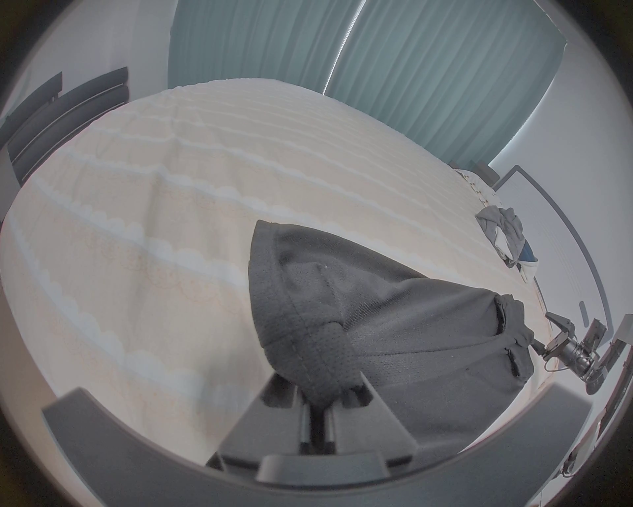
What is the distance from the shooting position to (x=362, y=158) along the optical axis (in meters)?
0.319

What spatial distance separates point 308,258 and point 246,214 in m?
0.072

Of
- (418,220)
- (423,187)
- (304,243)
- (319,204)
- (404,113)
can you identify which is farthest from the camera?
(404,113)

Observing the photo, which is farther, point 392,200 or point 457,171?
point 457,171

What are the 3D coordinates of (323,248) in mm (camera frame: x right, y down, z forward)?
(7, -4, 148)

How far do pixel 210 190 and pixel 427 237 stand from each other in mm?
299

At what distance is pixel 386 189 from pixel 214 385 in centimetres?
32.9

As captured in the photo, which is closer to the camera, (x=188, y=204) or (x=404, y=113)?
(x=188, y=204)

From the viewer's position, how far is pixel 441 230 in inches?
11.05

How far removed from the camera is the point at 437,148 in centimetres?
122.1

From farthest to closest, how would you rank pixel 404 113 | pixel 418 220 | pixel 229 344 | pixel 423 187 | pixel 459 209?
1. pixel 404 113
2. pixel 459 209
3. pixel 423 187
4. pixel 418 220
5. pixel 229 344

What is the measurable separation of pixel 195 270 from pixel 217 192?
8.4 cm

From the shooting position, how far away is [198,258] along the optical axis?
0.369ft

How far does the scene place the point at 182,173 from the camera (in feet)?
0.475

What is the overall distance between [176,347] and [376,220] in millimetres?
233

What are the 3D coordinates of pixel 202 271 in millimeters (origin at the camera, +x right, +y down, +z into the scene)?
(-81, 13, 109)

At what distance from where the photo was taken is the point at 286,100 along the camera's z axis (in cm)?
45.3

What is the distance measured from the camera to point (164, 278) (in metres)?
0.095

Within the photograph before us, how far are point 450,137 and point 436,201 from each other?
1504 millimetres

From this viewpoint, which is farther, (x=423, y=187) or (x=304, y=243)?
(x=423, y=187)

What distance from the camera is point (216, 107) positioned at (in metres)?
0.268

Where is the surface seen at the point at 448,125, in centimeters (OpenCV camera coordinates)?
(115.5, -111.2, 102.5)

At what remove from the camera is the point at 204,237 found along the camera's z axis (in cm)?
12.2
